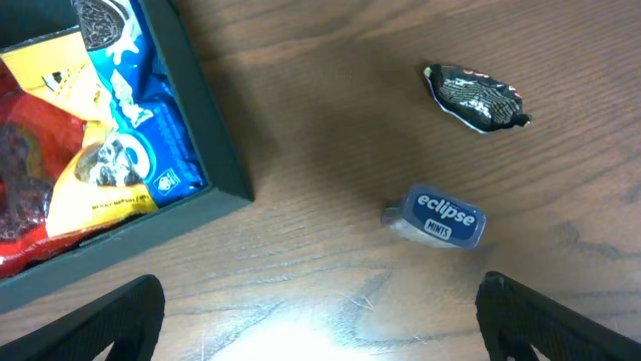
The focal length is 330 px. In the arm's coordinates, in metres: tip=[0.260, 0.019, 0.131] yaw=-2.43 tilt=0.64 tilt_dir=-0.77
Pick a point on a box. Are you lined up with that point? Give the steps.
Box: at (32, 18)
Spot straight below the gripper: (330, 268)
Gap right in the image ≈ -0.207 m
Gap up in the image ≈ 0.169 m
Image right, in the arm's axes = (cos(yaw), sin(yaw)) = (cos(-2.43), sin(-2.43)) = (-0.757, -0.653)
Image up, in the arm's axes = (-sin(yaw), cos(yaw)) = (0.653, -0.757)
Move = gap right · image right + gap up · image up = -0.207 · (-0.757, -0.653) + 0.169 · (0.653, -0.757) = (0.267, 0.007) m
New position = tip + move = (0.260, 0.019) + (0.267, 0.007) = (0.527, 0.026) m
Length of the move = √(0.267² + 0.007²) = 0.267 m
Lined up (within 0.02 m)? 0.267 ≥ 0.02, so no
